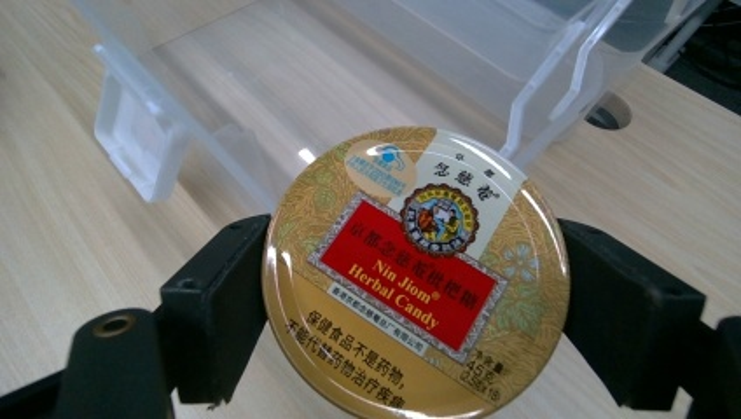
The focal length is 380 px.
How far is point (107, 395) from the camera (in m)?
0.047
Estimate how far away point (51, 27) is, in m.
0.344
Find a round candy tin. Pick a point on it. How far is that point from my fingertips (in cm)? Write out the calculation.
Where the fingertips would meet: at (399, 231), depth ≈ 11.2 cm
Round candy tin: at (415, 269), depth ≈ 7.9 cm
Ahead = object depth - fingertip depth = 7.9 - 11.2 = -3.3 cm
Right of the fingertips ≈ 0.1 cm
Down from the fingertips ≈ 0.6 cm
Distance = √(ahead² + right² + down²) = √((-3.3)² + 0.1² + 0.6²) = 3.4 cm
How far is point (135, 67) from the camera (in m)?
0.182
